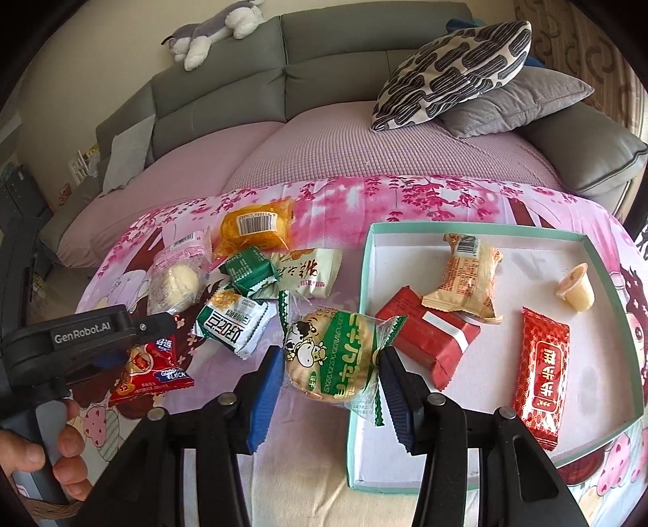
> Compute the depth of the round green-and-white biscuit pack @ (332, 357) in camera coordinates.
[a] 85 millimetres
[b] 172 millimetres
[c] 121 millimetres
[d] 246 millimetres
c
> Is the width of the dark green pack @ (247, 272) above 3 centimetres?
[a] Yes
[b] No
a
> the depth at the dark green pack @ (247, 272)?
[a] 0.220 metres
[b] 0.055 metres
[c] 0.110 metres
a
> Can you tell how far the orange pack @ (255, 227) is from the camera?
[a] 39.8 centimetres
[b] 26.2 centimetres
b
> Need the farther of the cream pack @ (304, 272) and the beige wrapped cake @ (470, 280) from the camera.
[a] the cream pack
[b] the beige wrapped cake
a
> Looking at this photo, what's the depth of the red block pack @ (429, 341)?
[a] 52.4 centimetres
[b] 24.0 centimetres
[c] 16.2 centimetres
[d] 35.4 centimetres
c
